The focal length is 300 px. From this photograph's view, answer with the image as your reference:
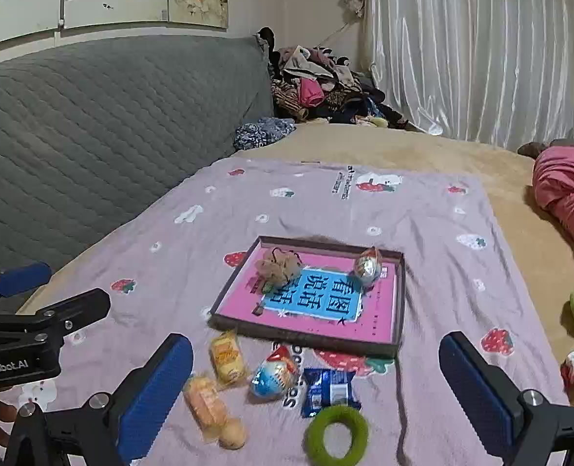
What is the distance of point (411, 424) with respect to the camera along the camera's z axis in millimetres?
287

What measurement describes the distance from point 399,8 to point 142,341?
276.8cm

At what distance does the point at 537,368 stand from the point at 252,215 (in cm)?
70.7

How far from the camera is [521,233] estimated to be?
2.077ft

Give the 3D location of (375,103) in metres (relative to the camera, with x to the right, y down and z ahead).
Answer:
(0.661, -1.005, 2.085)

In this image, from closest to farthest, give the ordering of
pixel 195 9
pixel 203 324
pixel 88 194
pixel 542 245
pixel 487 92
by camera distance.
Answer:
pixel 203 324 < pixel 542 245 < pixel 88 194 < pixel 195 9 < pixel 487 92

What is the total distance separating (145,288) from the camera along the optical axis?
556 mm

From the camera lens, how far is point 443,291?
1.611ft

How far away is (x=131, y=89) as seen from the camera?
0.83 metres

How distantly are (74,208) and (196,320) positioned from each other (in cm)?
51.8

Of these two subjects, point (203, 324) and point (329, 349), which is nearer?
point (329, 349)

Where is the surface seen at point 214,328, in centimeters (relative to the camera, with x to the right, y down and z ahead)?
(-12.5, 15.9, 47.9)

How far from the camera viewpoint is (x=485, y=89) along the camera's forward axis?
1.99m

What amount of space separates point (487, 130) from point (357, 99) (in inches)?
52.72

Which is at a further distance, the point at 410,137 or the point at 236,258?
the point at 410,137

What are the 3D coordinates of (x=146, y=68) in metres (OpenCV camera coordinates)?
(-0.520, -0.596, 0.881)

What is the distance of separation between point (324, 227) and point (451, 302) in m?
0.33

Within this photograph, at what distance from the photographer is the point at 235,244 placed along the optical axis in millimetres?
675

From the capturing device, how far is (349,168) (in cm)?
100.4

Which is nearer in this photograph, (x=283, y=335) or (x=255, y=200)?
(x=283, y=335)

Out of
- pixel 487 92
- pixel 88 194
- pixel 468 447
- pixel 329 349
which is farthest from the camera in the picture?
pixel 487 92

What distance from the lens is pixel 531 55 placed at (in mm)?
1642

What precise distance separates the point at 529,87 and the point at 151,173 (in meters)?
2.99
